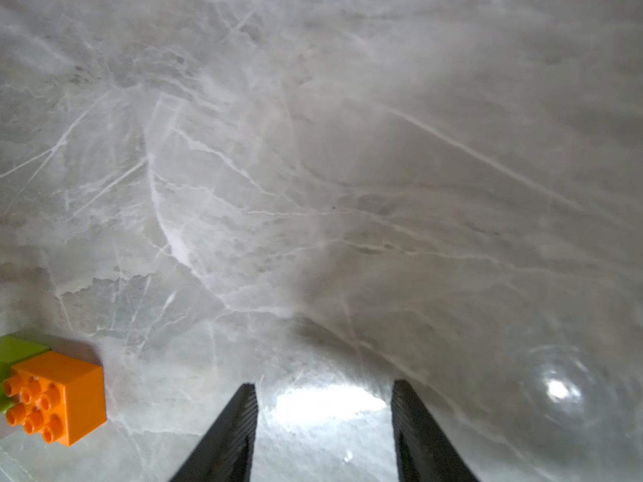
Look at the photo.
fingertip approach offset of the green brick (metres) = 0.059
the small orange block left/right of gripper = left
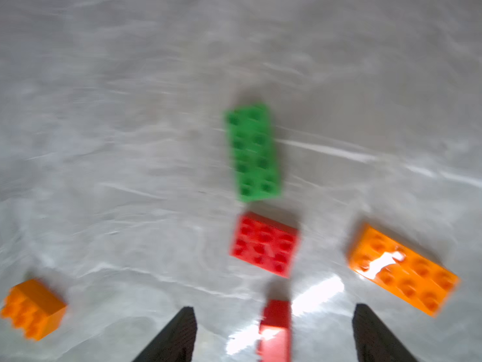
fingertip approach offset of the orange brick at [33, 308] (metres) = 0.083
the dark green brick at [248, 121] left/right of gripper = left
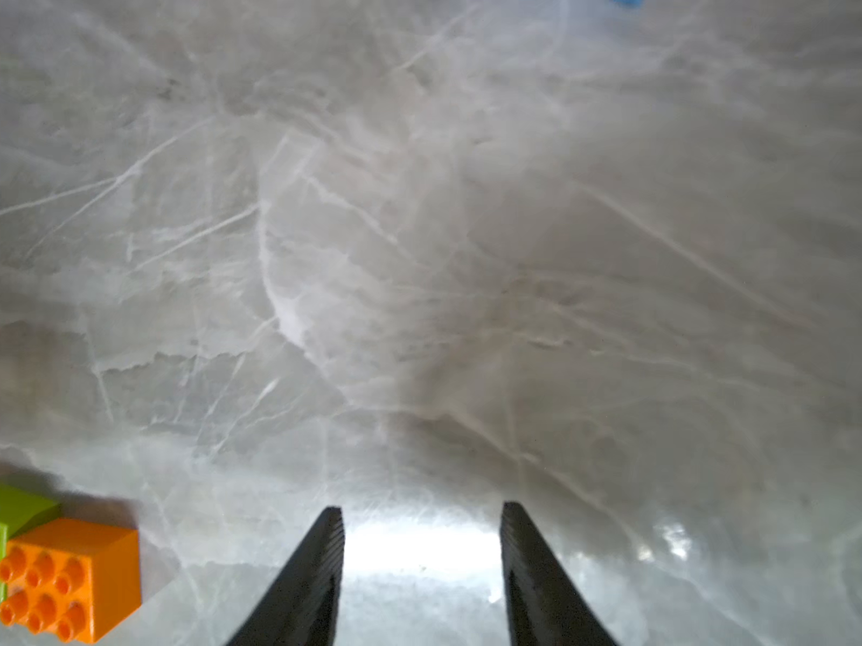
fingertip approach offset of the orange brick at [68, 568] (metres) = 0.021
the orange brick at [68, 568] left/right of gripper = left
